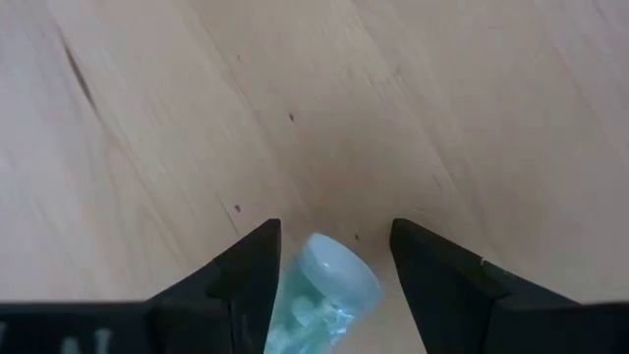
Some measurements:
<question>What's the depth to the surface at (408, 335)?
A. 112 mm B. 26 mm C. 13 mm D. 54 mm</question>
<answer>A</answer>
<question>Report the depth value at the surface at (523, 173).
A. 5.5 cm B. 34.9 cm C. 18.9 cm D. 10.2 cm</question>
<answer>D</answer>
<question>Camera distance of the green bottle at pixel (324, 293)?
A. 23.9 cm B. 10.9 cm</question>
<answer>B</answer>
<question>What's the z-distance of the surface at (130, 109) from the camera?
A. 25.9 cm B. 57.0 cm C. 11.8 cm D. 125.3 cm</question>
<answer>C</answer>
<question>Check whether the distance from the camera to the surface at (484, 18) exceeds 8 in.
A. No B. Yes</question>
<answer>A</answer>
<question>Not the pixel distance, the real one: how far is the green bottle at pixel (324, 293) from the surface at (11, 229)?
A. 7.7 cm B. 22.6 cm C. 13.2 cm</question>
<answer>C</answer>
